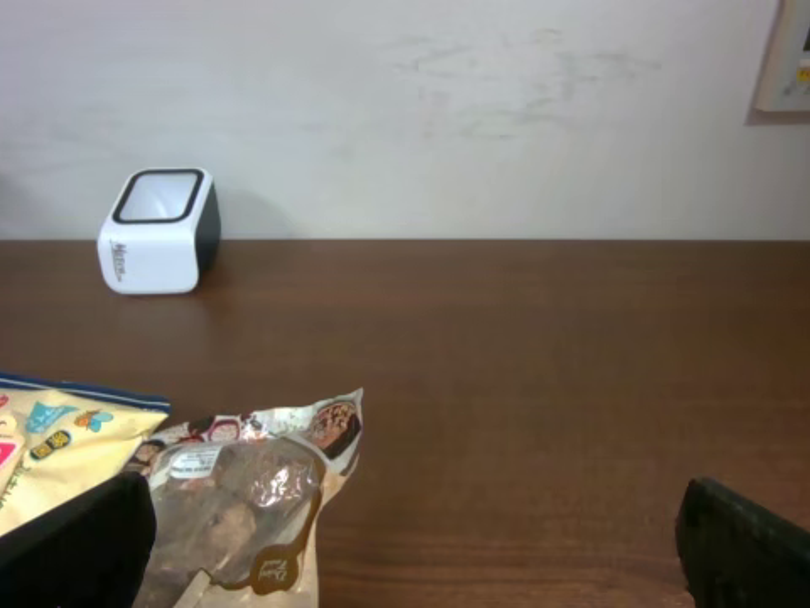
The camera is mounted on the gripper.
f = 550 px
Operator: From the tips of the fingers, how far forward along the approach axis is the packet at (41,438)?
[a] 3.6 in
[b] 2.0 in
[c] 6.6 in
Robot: [c]
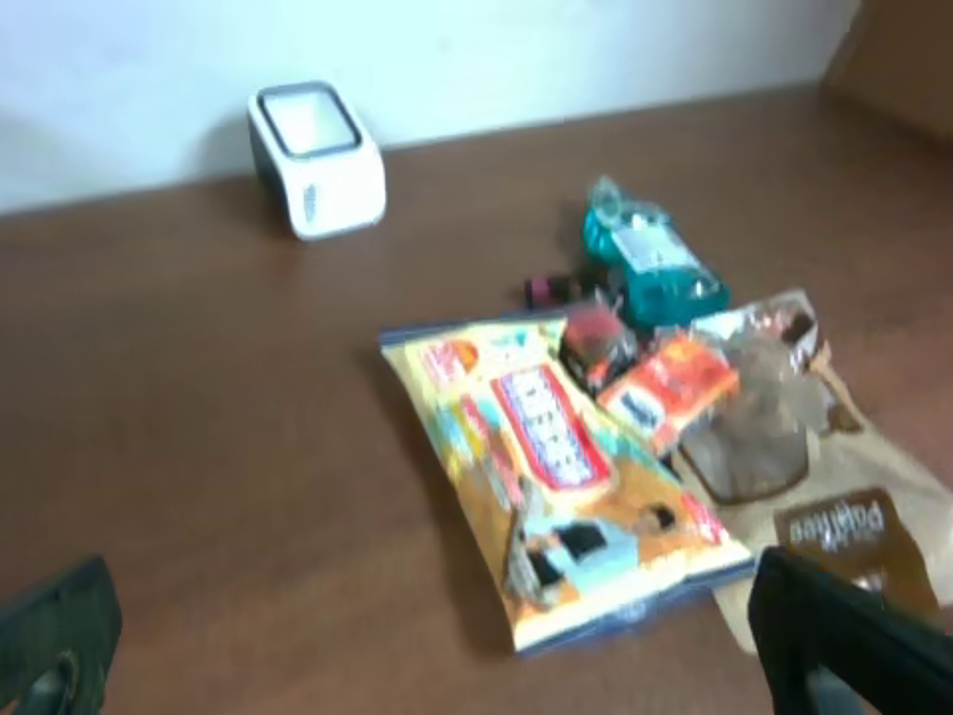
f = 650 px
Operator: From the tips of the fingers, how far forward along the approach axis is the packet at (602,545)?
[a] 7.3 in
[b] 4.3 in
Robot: [a]
